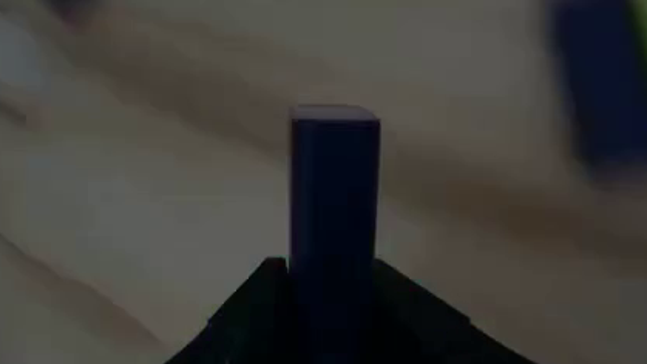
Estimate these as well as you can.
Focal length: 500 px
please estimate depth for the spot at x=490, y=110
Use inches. 9 in.
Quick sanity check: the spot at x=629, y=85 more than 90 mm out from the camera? yes
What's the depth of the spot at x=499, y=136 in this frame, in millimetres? Roughly 219 mm.
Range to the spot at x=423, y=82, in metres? 0.23 m, roughly.
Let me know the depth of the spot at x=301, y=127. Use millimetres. Approximately 79 mm.
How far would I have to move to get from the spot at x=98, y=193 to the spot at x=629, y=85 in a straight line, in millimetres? Approximately 267 mm.
